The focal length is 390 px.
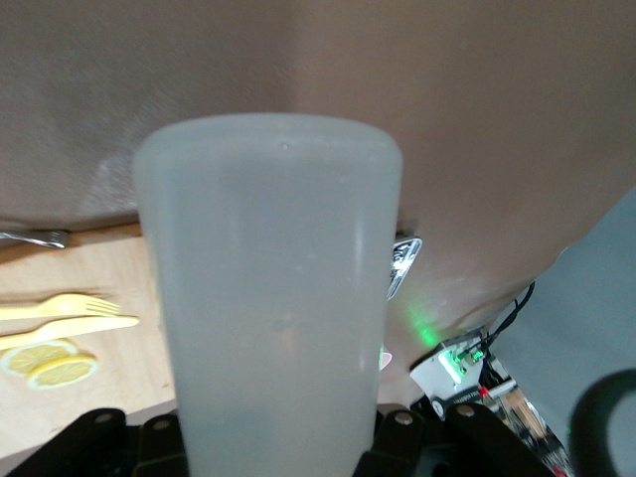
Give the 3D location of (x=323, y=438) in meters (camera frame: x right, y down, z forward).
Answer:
(0.001, 0.061, 0.117)

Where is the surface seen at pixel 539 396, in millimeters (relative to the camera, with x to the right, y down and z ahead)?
(980, 699, 1707)

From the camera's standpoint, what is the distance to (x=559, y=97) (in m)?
0.414

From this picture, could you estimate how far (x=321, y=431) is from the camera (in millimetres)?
117

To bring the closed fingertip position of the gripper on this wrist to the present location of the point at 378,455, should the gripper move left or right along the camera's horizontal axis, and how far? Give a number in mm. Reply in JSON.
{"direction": "right", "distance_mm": 25}

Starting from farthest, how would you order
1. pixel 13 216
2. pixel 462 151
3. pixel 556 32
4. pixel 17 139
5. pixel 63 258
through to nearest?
pixel 462 151
pixel 556 32
pixel 63 258
pixel 13 216
pixel 17 139

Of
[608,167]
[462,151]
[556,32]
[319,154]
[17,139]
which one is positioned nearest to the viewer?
[319,154]

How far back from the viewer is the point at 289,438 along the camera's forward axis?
0.386 ft

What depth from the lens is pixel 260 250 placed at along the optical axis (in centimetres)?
11.1

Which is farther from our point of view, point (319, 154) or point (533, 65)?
point (533, 65)

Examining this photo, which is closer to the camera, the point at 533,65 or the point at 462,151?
the point at 533,65

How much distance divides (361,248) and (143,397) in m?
0.475

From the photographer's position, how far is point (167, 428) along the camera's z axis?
0.117m

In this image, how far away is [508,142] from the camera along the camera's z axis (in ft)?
1.433

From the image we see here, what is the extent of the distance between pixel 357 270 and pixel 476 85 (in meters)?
0.304

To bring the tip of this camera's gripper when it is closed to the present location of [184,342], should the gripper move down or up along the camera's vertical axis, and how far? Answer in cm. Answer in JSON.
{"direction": "up", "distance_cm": 3.0}

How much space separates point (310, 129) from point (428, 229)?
418mm

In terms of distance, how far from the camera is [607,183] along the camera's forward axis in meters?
0.653

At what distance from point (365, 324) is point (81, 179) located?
0.760 ft

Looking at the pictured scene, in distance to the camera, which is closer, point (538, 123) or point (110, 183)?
point (110, 183)

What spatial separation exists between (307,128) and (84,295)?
0.281 meters

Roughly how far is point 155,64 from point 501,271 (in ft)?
2.384

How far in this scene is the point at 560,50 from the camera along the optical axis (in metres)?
0.358

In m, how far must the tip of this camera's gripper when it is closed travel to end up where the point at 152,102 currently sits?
0.189

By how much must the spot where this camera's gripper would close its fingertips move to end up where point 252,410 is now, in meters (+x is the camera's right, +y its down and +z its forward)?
(-0.010, -0.007, -0.047)

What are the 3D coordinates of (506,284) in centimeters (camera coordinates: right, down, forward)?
(40.9, 9.8, 84.2)

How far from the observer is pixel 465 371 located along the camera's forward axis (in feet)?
3.215
